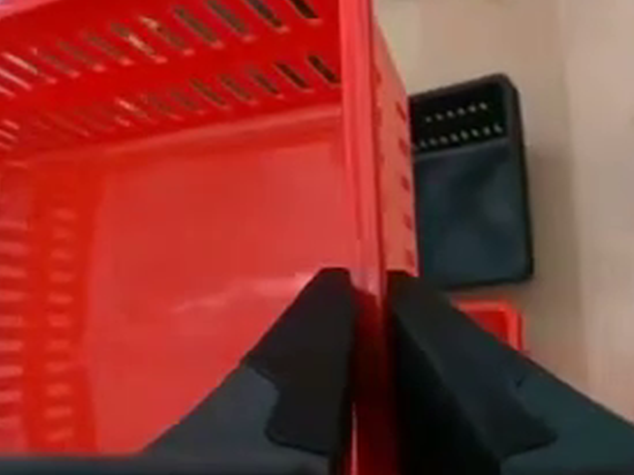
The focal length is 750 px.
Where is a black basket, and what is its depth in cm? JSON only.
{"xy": [466, 114], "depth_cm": 42.6}
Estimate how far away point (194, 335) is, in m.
0.168
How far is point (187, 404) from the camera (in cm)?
16.8
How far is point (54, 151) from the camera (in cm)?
19.1
